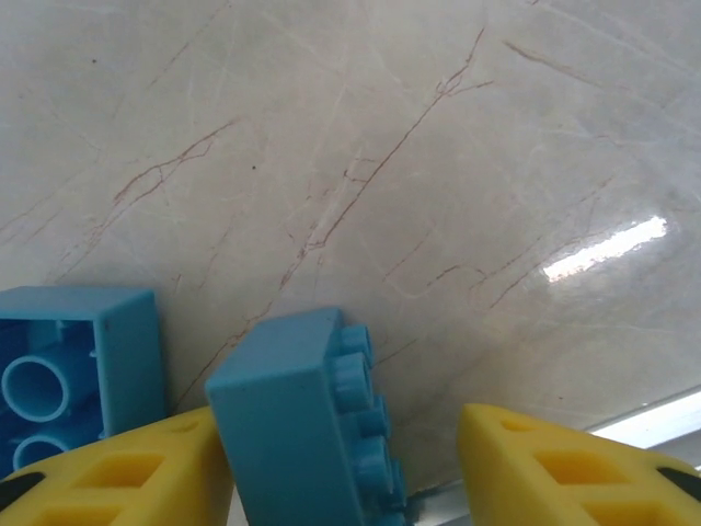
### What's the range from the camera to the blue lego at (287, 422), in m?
0.066

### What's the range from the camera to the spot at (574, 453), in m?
0.069

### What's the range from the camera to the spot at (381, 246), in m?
0.092

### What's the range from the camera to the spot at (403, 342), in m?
0.095

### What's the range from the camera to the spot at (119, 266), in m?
0.097

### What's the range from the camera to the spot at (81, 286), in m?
0.099

